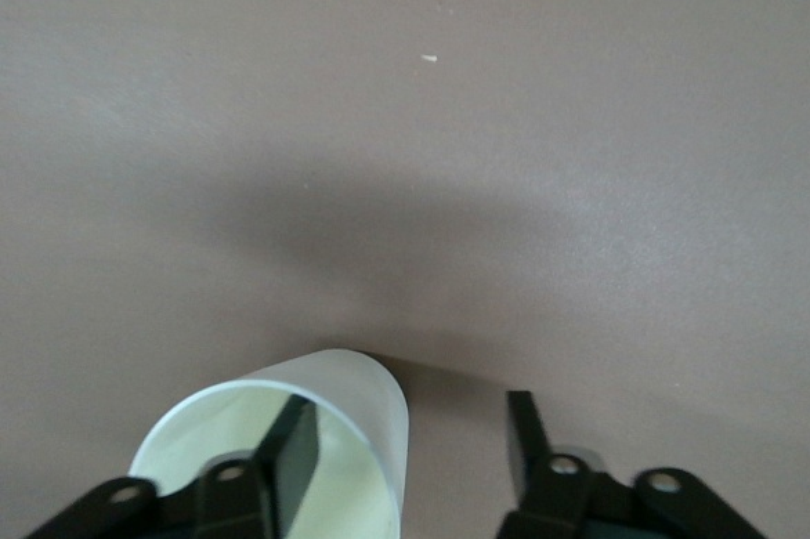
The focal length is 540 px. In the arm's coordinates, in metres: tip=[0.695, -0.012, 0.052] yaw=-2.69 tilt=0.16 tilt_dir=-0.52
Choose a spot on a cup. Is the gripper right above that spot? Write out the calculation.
Cup: at (361, 402)
Where the gripper would land: (430, 371)
Gap right in the picture ~ -0.014 m
Gap up in the picture ~ 0.006 m (measured parallel to the ground, though from here the point appears below the landing spot)
Picture right, in the arm's axes = (cos(yaw), sin(yaw)) = (cos(-2.69), sin(-2.69)) = (-0.900, -0.436)
Picture up, in the arm's axes = (-sin(yaw), cos(yaw)) = (0.436, -0.900)
Move = gap right * picture right + gap up * picture up = -0.014 * (-0.900, -0.436) + 0.006 * (0.436, -0.900) = (0.015, 0.001) m
New position = tip + move = (0.695, -0.012) + (0.015, 0.001) = (0.710, -0.011) m
Length of the move = sqrt(0.015**2 + 0.001**2) = 0.015 m
Lined up (within 0.02 m)? 0.015 < 0.02, so yes
